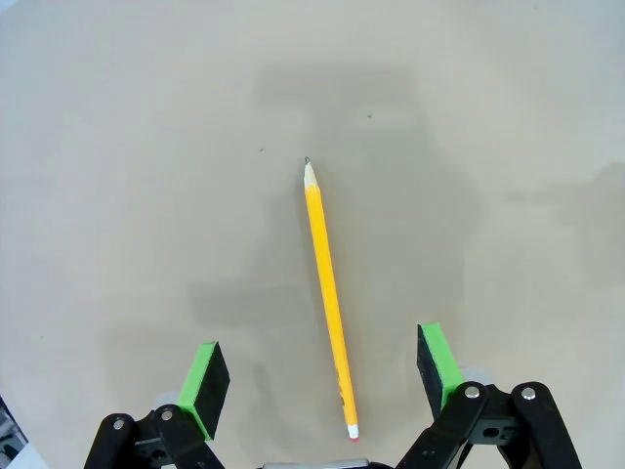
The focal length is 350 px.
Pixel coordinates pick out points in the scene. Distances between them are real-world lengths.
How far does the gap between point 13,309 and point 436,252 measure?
1.058ft

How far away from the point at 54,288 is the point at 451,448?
259mm

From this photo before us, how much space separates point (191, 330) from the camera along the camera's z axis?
8.09 inches

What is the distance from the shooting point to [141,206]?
187mm

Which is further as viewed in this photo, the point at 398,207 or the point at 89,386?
the point at 89,386

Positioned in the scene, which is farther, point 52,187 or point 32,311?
point 32,311

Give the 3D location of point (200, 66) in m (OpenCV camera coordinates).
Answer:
(-0.060, -0.093, 0.166)

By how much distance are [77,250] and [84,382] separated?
11.4 centimetres

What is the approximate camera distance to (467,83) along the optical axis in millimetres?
161

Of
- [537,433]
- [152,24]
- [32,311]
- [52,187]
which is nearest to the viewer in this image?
[537,433]

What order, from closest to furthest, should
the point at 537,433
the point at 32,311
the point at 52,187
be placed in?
the point at 537,433
the point at 52,187
the point at 32,311

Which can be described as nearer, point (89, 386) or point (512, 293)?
point (512, 293)

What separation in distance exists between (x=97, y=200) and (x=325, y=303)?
150 mm

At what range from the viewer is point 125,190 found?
185mm

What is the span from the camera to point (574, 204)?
0.567ft

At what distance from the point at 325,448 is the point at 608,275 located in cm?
23.5

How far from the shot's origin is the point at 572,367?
0.663 feet

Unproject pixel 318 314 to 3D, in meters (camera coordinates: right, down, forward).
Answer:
(0.002, 0.040, 0.198)

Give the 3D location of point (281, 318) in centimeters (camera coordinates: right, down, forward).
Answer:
(-1.9, 4.3, 20.0)

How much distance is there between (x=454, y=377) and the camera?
0.10m

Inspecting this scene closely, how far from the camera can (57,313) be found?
8.30 inches

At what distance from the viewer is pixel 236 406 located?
21.9cm

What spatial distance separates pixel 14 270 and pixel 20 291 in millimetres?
18
